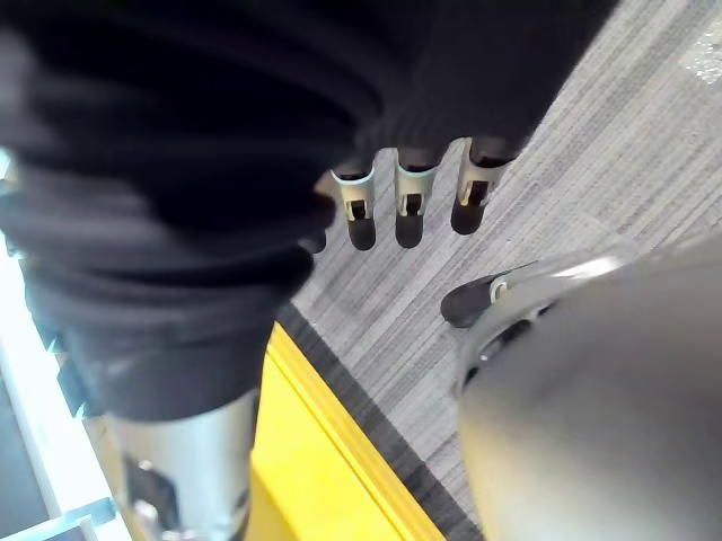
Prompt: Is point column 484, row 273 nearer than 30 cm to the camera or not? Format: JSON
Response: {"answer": false}

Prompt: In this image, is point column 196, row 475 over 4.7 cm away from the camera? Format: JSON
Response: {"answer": true}

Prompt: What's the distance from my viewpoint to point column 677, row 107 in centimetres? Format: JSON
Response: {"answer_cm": 46.8}

